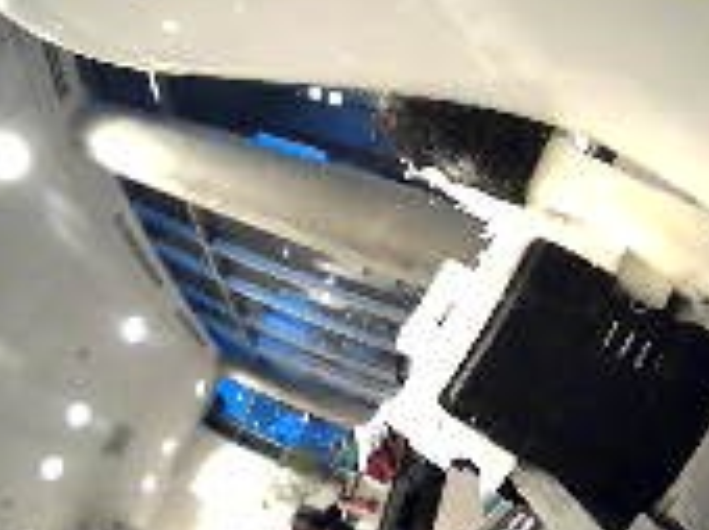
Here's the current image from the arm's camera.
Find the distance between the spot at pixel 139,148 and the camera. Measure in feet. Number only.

6.7

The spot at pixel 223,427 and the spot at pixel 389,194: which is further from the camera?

spot at pixel 223,427

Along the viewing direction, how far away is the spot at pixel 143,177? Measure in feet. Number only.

7.2

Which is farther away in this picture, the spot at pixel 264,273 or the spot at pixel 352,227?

spot at pixel 264,273

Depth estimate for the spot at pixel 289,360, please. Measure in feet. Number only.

17.7

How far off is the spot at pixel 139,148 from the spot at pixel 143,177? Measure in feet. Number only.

0.8

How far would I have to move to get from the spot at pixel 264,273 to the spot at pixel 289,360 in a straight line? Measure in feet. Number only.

6.4

